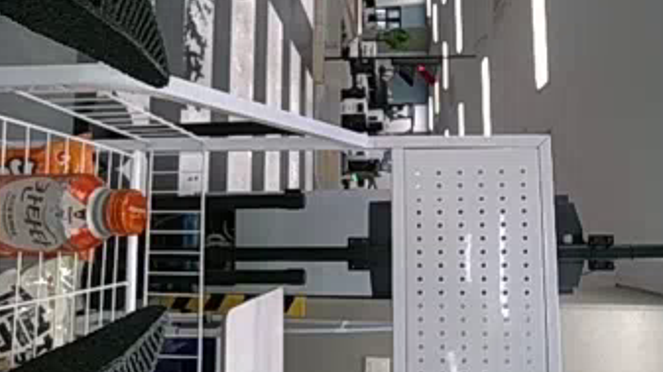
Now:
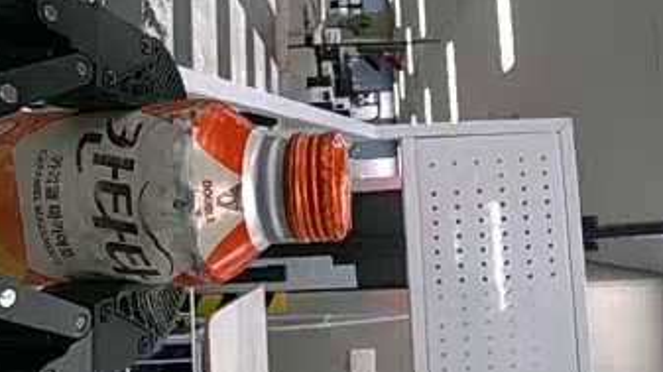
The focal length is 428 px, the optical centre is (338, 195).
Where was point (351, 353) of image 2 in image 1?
[366, 360]
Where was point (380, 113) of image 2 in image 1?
[414, 126]
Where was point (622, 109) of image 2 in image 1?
[656, 130]
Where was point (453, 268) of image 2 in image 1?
[433, 268]
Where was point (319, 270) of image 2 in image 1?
[336, 275]
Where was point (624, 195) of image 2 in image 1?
[655, 218]
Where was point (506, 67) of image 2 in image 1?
[540, 84]
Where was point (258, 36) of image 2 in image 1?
[295, 49]
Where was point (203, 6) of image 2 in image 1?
[243, 20]
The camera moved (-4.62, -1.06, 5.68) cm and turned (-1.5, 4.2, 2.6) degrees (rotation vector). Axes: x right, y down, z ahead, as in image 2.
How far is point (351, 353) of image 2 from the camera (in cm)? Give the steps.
Same point in image 1: (366, 360)
Lens distortion: small
Corrected for the turn = (366, 360) rotated by (1.5, -4.2, -2.6) degrees = (342, 346)
Disparity in x = 342 − 351 = -9 px, too small to triangulate
Depth ≈ 206.6 cm
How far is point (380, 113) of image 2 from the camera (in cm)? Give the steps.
Same point in image 1: (414, 126)
Lens distortion: small
Corrected for the turn = (414, 126) rotated by (1.5, -4.2, -2.6) degrees = (379, 113)
Disparity in x = 379 − 380 = -1 px, too small to triangulate
Depth ≈ 812.8 cm
